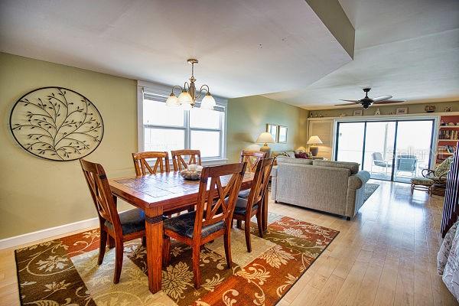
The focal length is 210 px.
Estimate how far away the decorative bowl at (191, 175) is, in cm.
232.6
